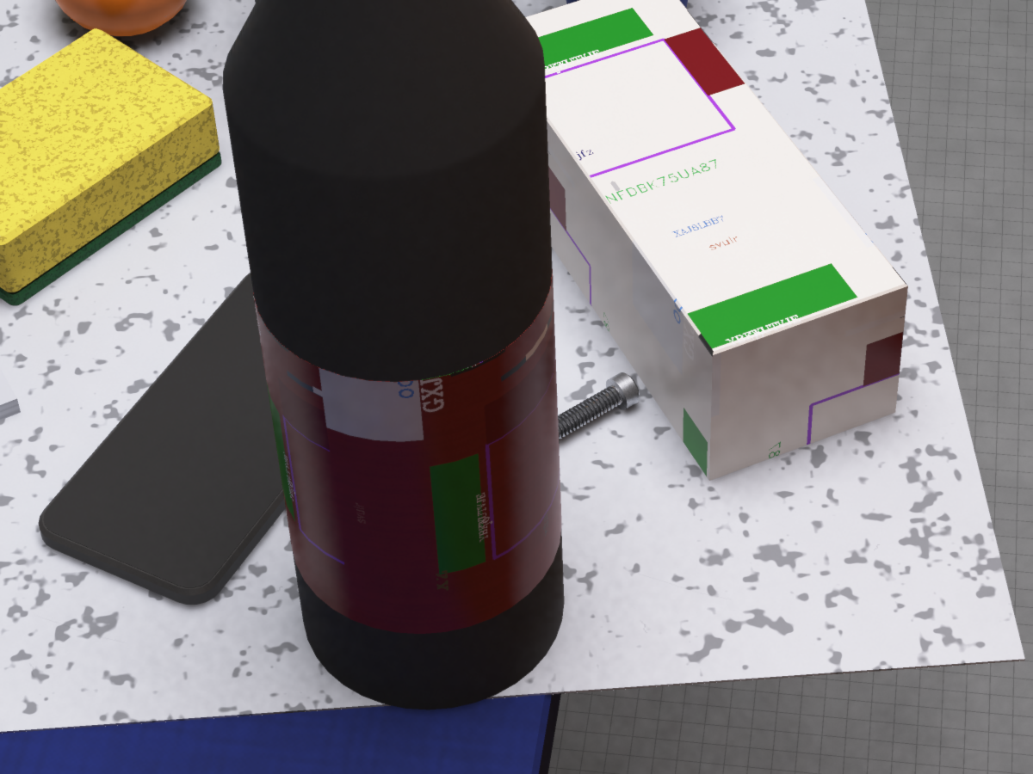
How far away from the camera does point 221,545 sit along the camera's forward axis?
901 mm

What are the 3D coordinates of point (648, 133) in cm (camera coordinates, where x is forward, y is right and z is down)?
(95.3, 4.8, -9.1)

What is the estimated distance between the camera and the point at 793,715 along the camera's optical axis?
1.825 m

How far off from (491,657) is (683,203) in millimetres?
183

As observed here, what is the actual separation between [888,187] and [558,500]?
0.253m

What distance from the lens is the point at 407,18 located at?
0.680m

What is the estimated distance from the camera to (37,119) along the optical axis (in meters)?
1.017

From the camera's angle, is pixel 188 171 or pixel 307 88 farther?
pixel 188 171

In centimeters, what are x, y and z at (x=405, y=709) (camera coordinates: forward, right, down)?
(86.2, -3.6, 10.5)

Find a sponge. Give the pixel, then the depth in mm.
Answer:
[91, 156], 1001 mm

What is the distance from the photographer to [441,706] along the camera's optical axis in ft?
2.821

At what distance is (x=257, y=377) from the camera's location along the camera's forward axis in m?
0.955

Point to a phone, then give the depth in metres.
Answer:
(182,469), 0.925 metres

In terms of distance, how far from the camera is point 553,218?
993 millimetres

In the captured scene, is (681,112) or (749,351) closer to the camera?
(749,351)

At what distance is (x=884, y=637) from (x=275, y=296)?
253 millimetres

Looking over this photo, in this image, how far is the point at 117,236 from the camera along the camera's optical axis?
3.342 feet

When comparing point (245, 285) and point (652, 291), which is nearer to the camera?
point (652, 291)

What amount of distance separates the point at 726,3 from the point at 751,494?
272 mm
